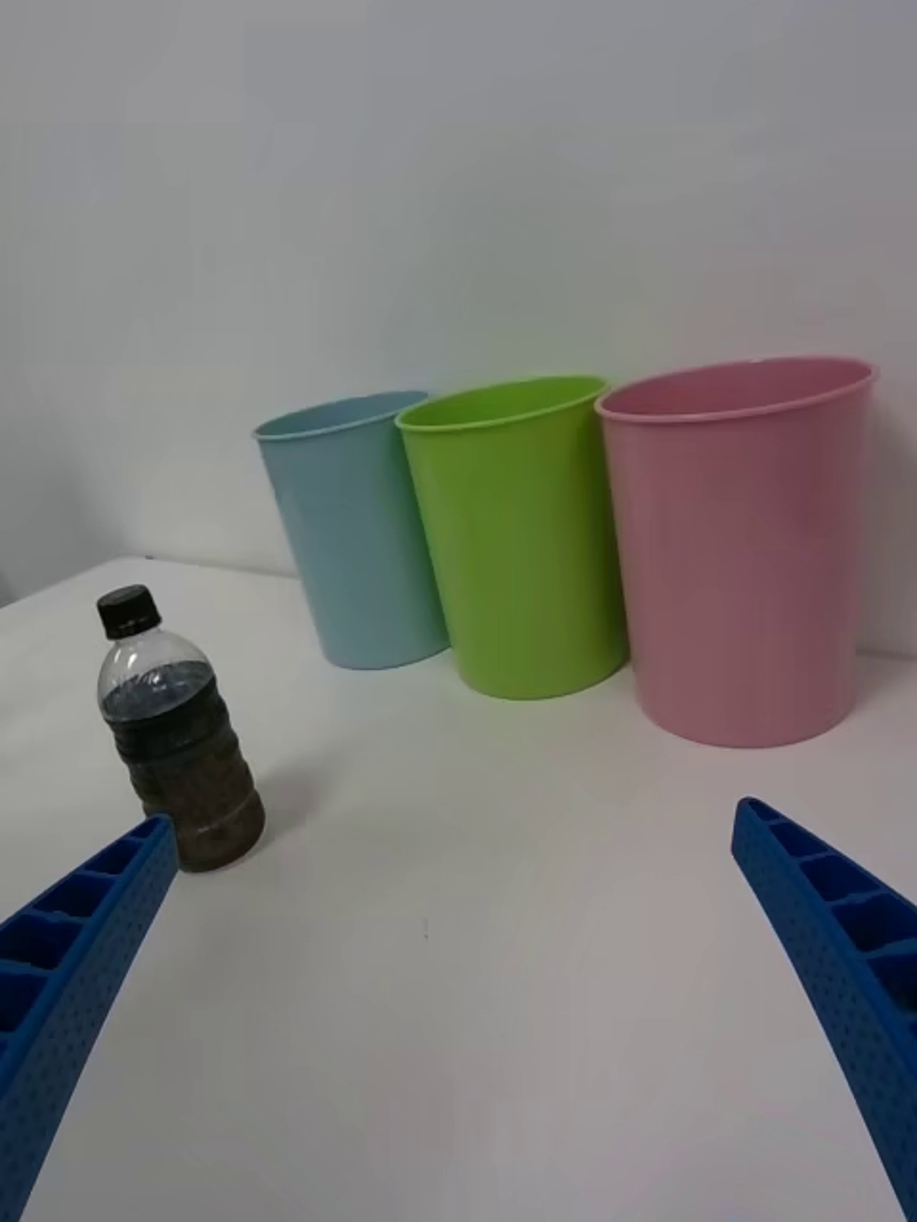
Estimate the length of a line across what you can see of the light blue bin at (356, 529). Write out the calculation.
Physical span ~ 26.2 cm
Edge pixels: (338, 401), (381, 669)
Span in the image = sqrt((381 - 338)**2 + (669 - 401)**2) = 271 px
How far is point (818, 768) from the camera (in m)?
0.459
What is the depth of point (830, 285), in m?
0.482
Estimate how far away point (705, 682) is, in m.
0.478
